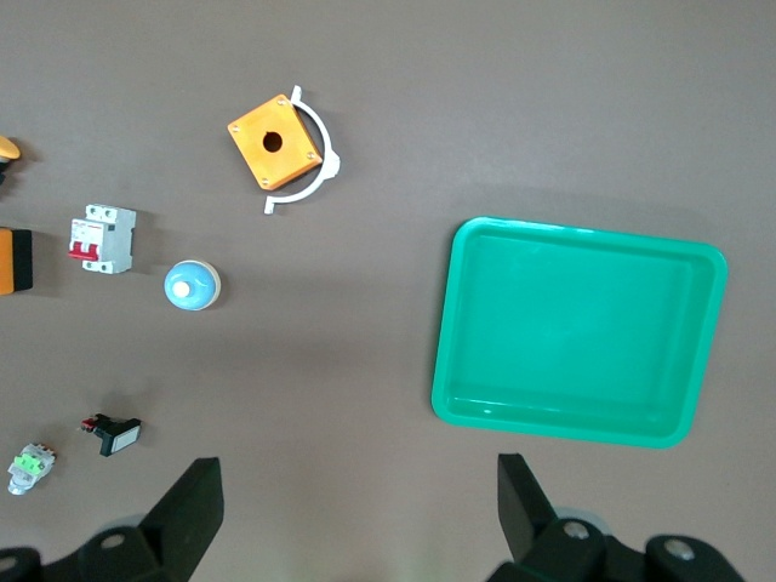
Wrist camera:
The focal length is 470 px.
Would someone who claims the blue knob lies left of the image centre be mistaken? no
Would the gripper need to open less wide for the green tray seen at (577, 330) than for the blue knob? no
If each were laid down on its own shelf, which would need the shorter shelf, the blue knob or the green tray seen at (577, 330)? the blue knob
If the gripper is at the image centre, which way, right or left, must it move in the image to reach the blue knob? left
